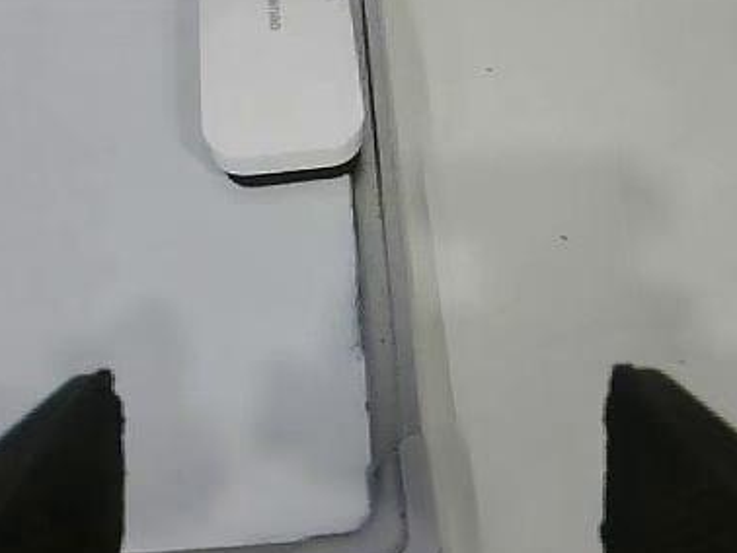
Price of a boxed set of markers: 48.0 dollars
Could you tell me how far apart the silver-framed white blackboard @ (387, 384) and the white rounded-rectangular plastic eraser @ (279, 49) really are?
15.1 centimetres

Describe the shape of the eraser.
It is a rectangular block with rounded corners.

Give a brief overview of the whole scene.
A white board with a grey frame lies on a pale surface, and a white eraser with a dark underside rests on the board near its right edge. Two dark gripper fingers reach in from the lower left and lower right.

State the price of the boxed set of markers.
48.0 dollars

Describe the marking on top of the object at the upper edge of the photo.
It has small grey lettering printed on it, partly cut off by the edge of the photo.

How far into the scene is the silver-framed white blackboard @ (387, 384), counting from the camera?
32.8 centimetres

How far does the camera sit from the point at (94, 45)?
42.1 centimetres

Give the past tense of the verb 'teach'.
Taught

